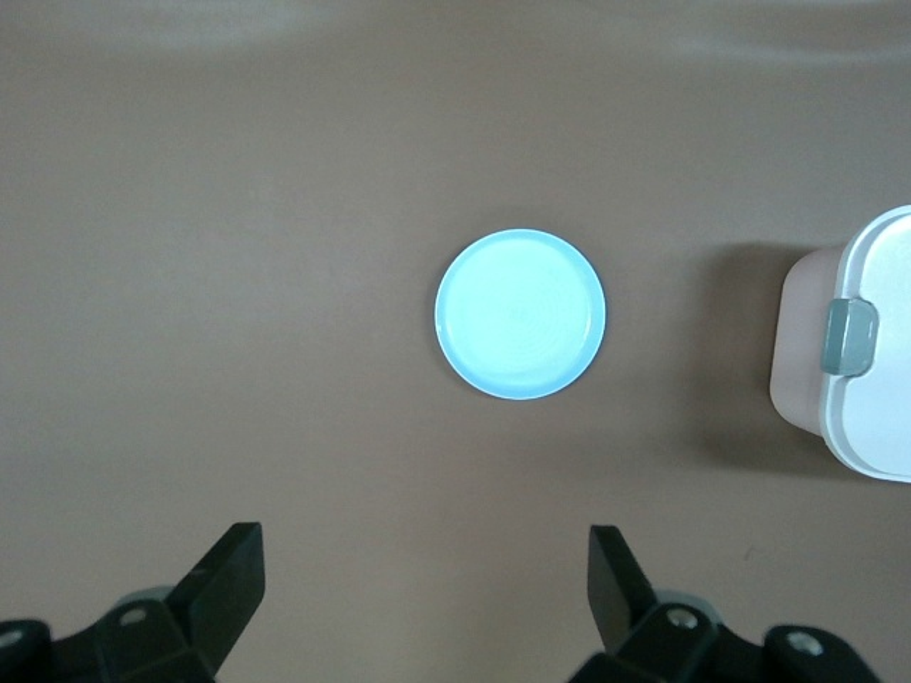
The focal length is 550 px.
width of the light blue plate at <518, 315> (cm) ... 18.7
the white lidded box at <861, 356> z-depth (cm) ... 46.3
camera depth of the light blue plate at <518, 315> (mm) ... 614
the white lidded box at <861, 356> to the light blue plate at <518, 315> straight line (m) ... 0.317
